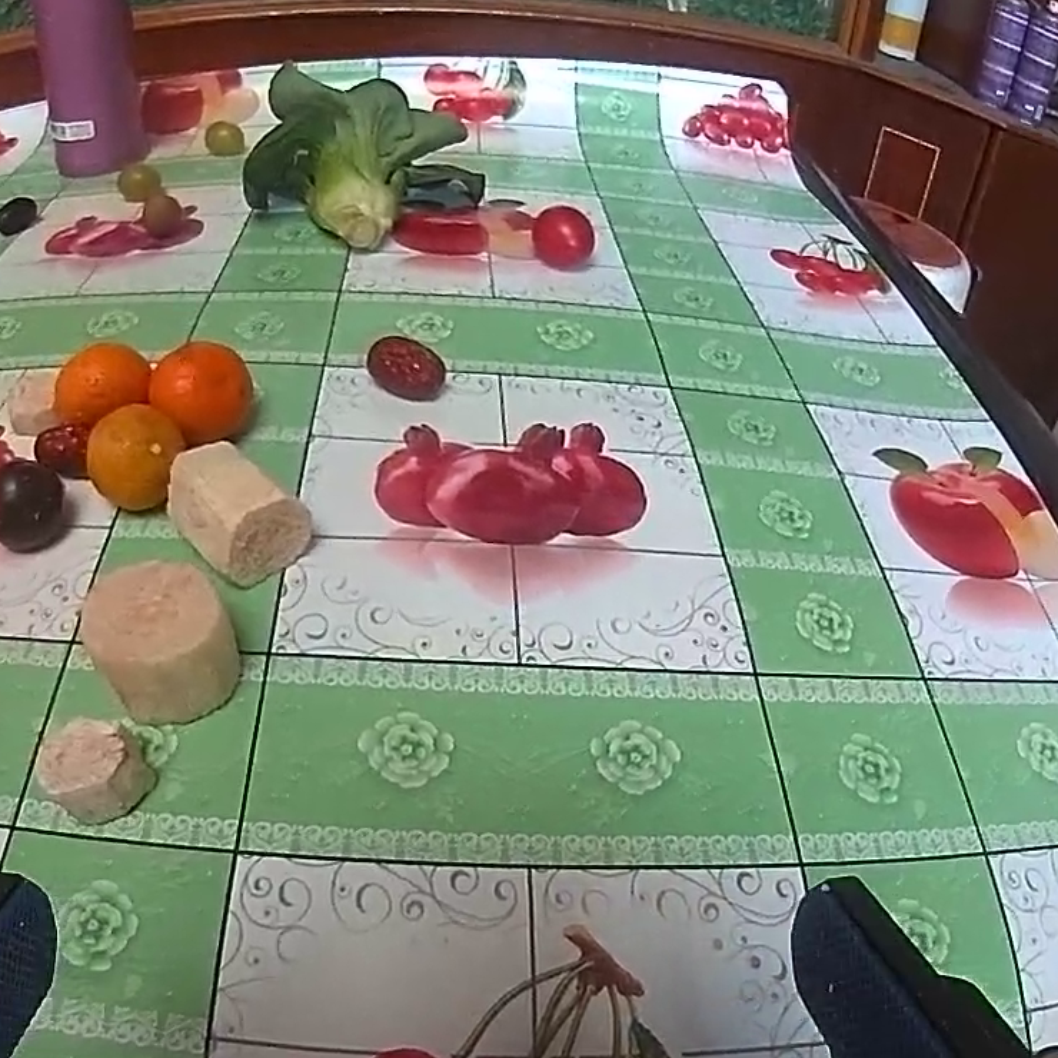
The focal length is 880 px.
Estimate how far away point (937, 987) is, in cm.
7.5
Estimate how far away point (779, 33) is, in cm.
104.0
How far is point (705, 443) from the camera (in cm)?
30.2
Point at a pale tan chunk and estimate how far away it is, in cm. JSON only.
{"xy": [157, 635], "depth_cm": 20.5}
